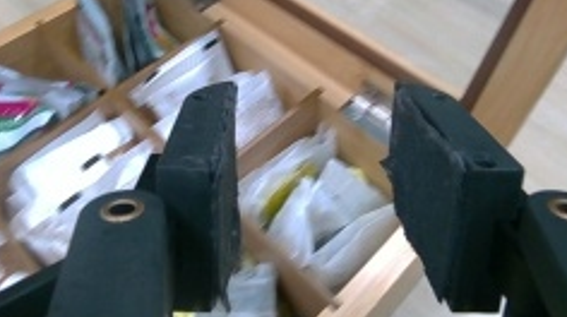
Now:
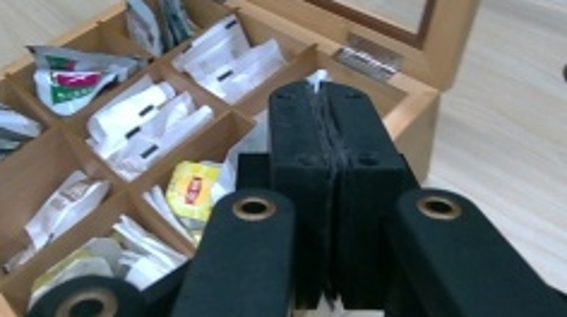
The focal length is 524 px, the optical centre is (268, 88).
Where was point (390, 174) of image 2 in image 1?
on the gripper
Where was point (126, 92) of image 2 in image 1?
[65, 134]
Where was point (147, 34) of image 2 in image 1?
[100, 50]
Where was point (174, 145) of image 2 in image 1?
hidden
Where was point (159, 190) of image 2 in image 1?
hidden
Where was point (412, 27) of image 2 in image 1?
[454, 84]
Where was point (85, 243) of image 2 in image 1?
out of view
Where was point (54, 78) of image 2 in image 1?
out of view
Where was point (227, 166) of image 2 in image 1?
hidden
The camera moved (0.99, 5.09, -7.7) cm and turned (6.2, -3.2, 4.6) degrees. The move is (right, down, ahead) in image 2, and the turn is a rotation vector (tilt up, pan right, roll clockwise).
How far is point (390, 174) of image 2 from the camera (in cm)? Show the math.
Match in image 1: it moves with the camera, so can't triangulate
Estimated depth ≈ 7.6 cm
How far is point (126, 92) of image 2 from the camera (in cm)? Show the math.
Match in image 1: (65, 134)
Lens distortion: small
Without the rotation = (65, 134) rotated by (-6.2, 3.2, -4.6) degrees = (101, 205)
Disparity in y = 205 − 92 = 113 px
Pixels from centre = 205 − 88 = 117 px
Depth = (focal length × move down − pixels from centre × move ahead) / disparity = (524 × 5.09 − 117 × (-7.7)) / 113 = (2667.16 − (-900.9)) / 113 = 3568.06 / 113 = 31.6 cm
